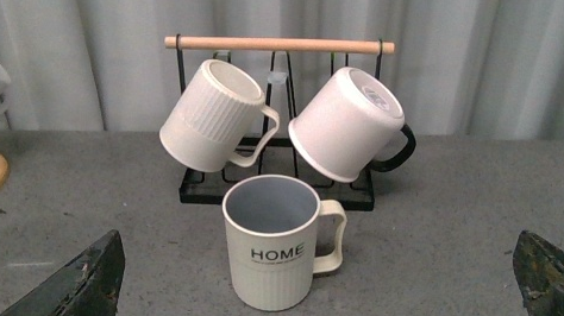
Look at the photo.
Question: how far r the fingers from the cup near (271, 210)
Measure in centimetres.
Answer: Around 36.2 cm

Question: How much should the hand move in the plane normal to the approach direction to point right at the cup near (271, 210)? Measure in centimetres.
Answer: 0.8 cm left / 22.3 cm down

